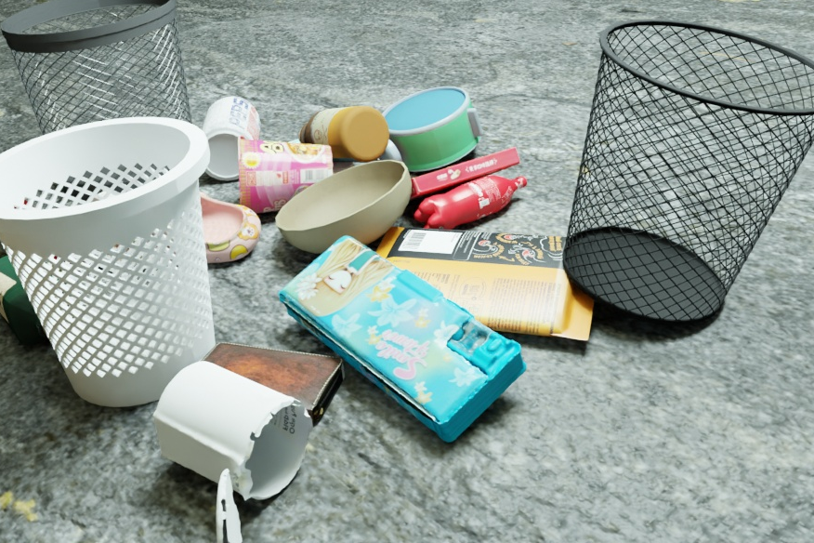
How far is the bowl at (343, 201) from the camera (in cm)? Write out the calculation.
Opposite edges: (285, 239), (411, 177)
Actual size ≈ 15.1 cm
Size in the image = sqrt((411 - 285)^2 + (239 - 177)^2) = 140 px
Focal length ≈ 850 px
Distance = focal length * actual size / size in the image = 850 * 15.1 / 140 = 91.7 cm
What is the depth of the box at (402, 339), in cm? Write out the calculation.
Opposite edges: (313, 260), (492, 403)
Actual size ≈ 19.5 cm
Size in the image = sqrt((492 - 313)^2 + (403 - 260)^2) = 229 px
Distance = focal length * actual size / size in the image = 850 * 19.5 / 229 = 72.4 cm
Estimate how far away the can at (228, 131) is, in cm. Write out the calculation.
Opposite edges: (231, 96), (231, 181)
Actual size ≈ 11.5 cm
Size in the image = 181 - 96 = 85 px
Distance = focal length * actual size / size in the image = 850 * 11.5 / 85 = 115.0 cm
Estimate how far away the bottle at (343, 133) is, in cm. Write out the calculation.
Opposite edges: (299, 134), (389, 133)
Actual size ≈ 11.3 cm
Size in the image = sqrt((389 - 299)^2 + (134 - 133)^2) = 90 px
Distance = focal length * actual size / size in the image = 850 * 11.3 / 90 = 106.7 cm
